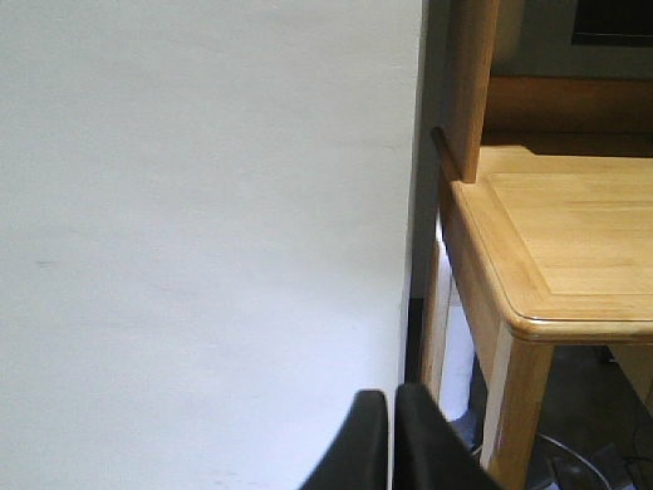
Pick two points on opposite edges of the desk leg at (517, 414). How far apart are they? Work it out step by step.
Physical size ≈ 5.2 cm
Endpoints: (486, 408), (537, 418)
Apparent size = √((537 − 486)² + (418 − 408)²) = 52 px
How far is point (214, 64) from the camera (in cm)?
66.3
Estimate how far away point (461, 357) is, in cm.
123.0
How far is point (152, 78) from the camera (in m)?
0.664
